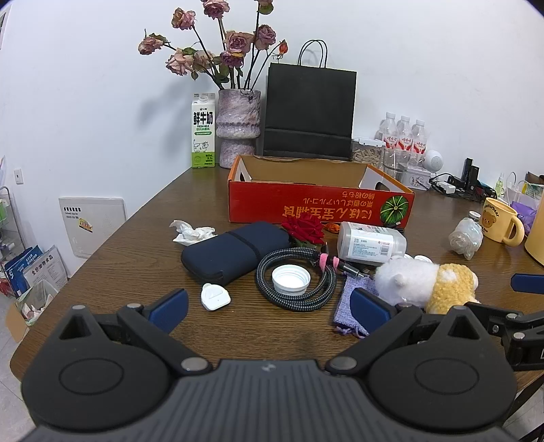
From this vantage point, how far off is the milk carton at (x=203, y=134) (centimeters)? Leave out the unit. 71.3
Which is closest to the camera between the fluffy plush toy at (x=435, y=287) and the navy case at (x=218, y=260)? fluffy plush toy
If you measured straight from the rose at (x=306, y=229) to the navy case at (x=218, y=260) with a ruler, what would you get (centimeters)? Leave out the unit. 12.2
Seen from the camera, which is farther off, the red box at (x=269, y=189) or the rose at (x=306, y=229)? red box
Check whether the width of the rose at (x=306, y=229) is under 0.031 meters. No
